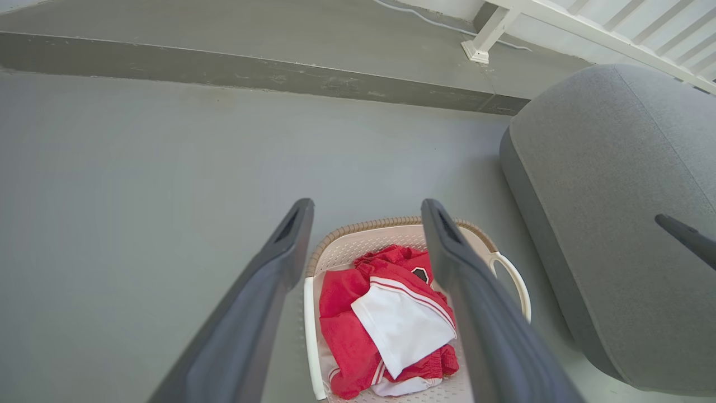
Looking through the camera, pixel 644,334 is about 0.368 metres away.
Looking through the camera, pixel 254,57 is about 0.476 metres away.
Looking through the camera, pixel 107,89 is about 0.432 metres away.
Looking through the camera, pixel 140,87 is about 0.455 metres away.
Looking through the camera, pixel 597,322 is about 0.428 metres away.
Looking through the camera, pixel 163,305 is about 0.340 metres away.
